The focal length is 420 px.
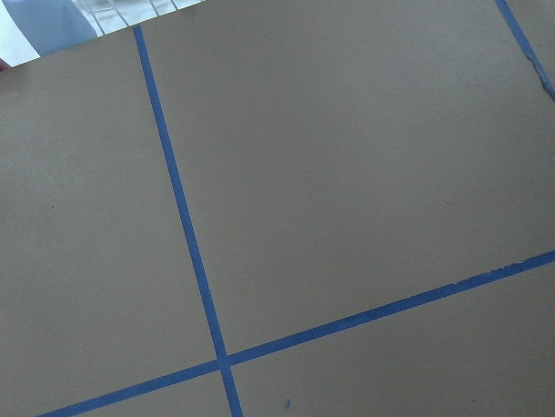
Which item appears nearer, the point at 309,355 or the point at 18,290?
the point at 309,355

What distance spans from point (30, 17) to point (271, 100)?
29.1 centimetres

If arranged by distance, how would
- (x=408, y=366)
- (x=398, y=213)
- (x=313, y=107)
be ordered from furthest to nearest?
(x=313, y=107) > (x=398, y=213) > (x=408, y=366)

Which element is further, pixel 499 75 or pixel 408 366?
pixel 499 75

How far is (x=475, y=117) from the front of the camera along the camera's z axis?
44.1 cm

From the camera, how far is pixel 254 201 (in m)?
0.443

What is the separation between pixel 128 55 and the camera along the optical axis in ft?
1.630

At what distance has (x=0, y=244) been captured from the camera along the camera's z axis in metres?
0.459

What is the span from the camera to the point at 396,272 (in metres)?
0.414

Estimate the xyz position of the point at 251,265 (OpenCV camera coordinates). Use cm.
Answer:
(-2.6, 5.8, 42.8)

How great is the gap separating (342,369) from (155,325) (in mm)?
189

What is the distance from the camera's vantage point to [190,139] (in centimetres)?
46.5

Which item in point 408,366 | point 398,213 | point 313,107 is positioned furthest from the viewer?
point 313,107

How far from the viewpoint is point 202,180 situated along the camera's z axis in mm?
454

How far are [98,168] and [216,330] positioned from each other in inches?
8.64

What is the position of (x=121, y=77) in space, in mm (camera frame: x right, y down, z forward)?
(-181, -152, 491)

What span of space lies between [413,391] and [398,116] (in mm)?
272

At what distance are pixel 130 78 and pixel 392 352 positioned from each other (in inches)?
16.12

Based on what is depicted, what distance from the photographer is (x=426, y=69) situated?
0.459m

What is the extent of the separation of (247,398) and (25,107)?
41.1 cm

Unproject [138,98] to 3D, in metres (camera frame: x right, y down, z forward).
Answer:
(-0.158, -0.125, 0.483)

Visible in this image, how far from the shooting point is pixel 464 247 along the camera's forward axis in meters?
0.413

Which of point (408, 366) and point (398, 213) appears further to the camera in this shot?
point (398, 213)
